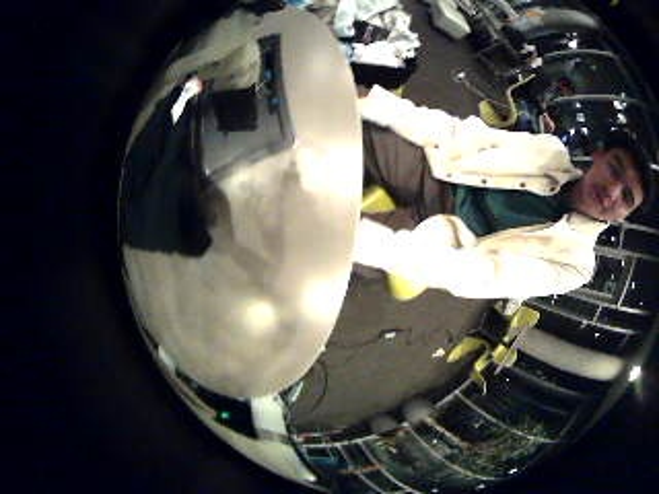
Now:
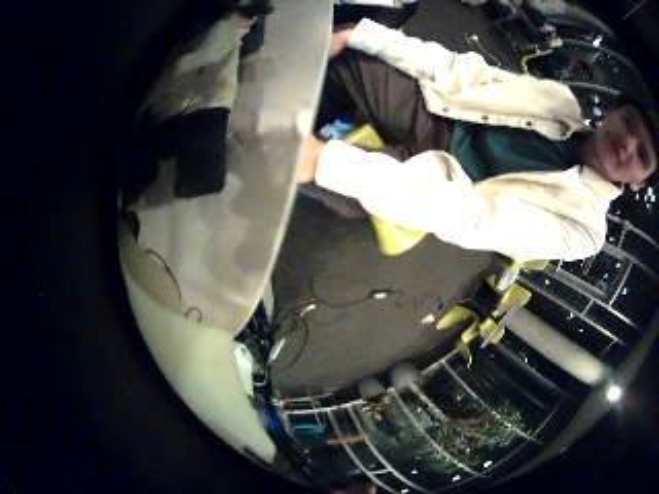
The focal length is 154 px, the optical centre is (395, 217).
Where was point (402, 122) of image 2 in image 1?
[411, 187]
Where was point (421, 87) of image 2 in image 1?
[426, 155]
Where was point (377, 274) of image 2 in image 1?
[386, 315]
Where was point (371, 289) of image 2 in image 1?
[381, 329]
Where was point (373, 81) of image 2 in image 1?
[385, 153]
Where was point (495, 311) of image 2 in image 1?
[505, 337]
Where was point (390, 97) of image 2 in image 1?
[400, 167]
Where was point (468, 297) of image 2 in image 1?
[477, 327]
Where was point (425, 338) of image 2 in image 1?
[437, 372]
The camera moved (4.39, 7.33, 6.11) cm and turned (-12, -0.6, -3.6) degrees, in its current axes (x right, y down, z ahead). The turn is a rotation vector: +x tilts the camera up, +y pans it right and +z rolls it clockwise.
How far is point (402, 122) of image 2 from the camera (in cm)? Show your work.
Same point in image 1: (411, 187)
Lens distortion: too large to triangulate
Estimated depth ≈ 37.7 cm
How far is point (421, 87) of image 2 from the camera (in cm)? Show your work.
Same point in image 1: (426, 155)
Lens distortion: too large to triangulate
Estimated depth ≈ 32.0 cm
